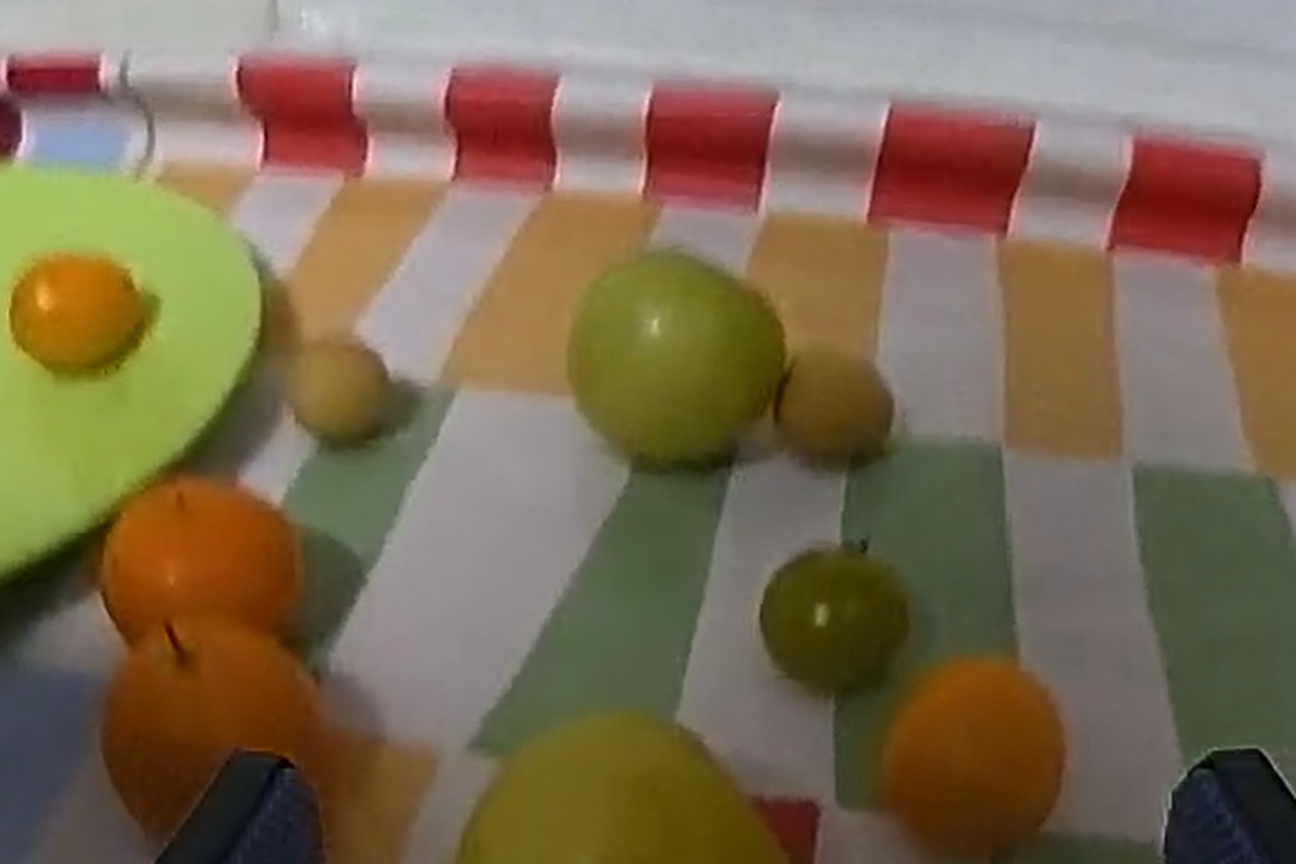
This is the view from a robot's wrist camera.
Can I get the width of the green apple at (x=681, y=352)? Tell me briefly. roughly 47mm
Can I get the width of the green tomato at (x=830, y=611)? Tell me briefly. roughly 28mm
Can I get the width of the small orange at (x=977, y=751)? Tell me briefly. roughly 31mm
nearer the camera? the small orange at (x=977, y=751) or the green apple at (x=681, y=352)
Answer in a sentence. The small orange sits closer.
